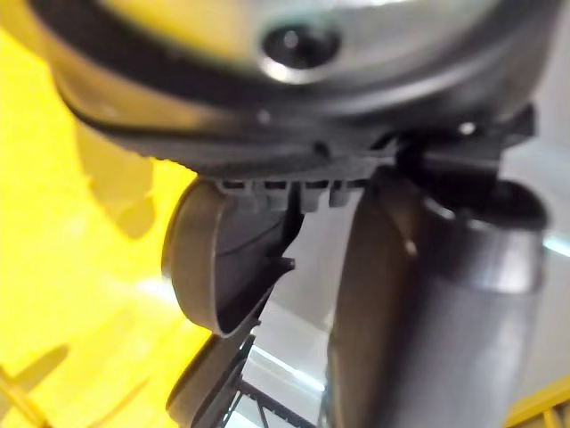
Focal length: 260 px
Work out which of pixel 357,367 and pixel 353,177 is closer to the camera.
Pixel 357,367.
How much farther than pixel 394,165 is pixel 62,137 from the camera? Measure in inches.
About 1.0 inches.
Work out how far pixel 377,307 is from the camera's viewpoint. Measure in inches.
About 2.2 inches.
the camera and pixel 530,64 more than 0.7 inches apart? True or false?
True.
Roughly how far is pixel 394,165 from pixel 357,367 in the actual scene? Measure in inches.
About 1.9 inches.
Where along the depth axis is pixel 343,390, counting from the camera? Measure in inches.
About 2.6 inches.
